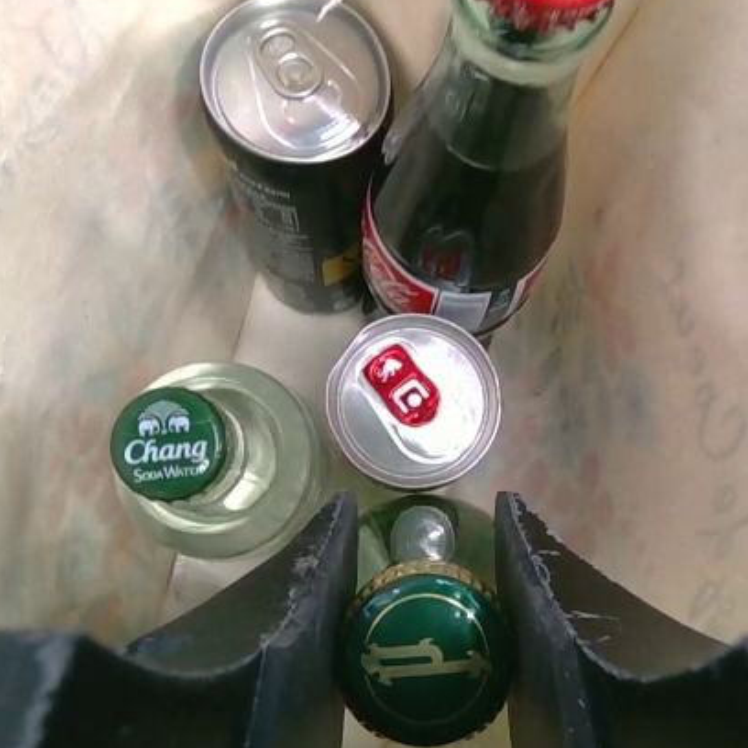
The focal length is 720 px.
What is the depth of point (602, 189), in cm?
21.4
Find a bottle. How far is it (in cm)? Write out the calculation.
Location: (461, 220)
Opposite edges: (399, 117), (566, 162)
Size in the image = √((566 − 399)² + (162 − 117)²) = 173 px
True size ≈ 4.2 cm
Depth = focal length × true size ÷ size in the image = 720 × 4.2 ÷ 173 = 17.5 cm
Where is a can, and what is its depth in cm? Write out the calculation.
Location: (413, 389)
Opposite edges: (352, 464), (475, 341)
Size in the image = √((475 − 352)² + (464 − 341)²) = 174 px
True size ≈ 5.1 cm
Depth = focal length × true size ÷ size in the image = 720 × 5.1 ÷ 174 = 21.1 cm
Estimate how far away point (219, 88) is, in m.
0.200
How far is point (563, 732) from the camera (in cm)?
7.6
